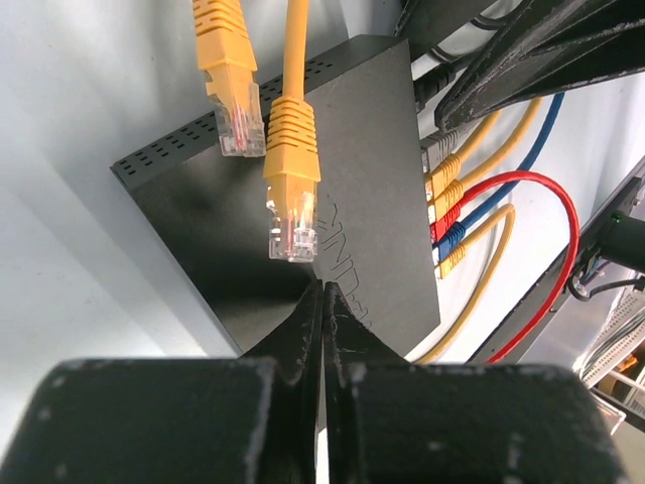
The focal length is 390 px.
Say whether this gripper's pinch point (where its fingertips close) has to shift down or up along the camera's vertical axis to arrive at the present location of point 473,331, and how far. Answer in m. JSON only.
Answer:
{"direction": "down", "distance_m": 0.062}

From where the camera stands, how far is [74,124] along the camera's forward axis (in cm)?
10.5

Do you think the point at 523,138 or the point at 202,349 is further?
the point at 523,138

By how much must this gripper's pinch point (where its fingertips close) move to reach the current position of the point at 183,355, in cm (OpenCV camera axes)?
(-5.5, 2.7, 0.9)

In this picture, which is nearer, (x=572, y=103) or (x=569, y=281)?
(x=572, y=103)

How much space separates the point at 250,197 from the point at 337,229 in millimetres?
41

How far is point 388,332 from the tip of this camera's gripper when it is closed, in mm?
64

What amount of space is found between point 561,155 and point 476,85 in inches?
10.43

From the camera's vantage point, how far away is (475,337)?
1.233 ft

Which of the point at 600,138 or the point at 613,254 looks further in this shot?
the point at 613,254

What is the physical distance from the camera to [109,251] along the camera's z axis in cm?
12.4

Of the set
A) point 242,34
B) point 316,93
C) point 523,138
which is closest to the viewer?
point 242,34

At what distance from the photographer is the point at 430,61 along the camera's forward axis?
0.619 feet

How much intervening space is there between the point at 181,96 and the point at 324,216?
0.06m

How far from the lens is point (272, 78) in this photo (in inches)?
5.38

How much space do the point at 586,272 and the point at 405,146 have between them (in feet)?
1.55

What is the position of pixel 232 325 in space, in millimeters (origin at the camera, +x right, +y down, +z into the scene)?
(-32, 27, 133)

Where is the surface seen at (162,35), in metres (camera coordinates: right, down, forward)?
(-0.046, -0.059, 0.111)

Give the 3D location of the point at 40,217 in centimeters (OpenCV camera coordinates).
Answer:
(-7.9, -0.8, 10.8)

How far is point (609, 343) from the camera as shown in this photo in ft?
3.48

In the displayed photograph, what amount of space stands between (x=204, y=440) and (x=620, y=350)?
145.9cm

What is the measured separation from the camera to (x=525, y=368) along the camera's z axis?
34mm

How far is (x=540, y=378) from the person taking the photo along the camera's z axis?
34mm

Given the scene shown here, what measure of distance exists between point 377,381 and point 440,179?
167mm

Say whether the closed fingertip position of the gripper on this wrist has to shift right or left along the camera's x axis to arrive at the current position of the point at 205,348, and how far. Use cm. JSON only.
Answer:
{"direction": "left", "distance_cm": 4.8}

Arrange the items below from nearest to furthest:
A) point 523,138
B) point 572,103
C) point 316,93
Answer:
point 316,93
point 523,138
point 572,103

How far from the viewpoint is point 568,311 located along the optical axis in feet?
1.95
